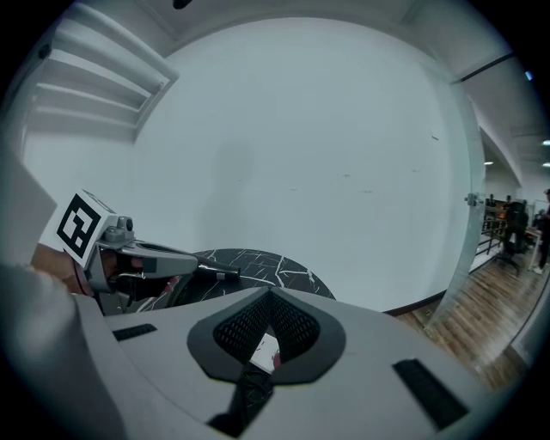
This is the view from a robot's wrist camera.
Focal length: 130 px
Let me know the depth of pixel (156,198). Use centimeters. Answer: 71.3 cm
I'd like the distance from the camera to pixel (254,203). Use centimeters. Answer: 63.8 cm
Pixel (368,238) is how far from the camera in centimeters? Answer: 60.1 cm
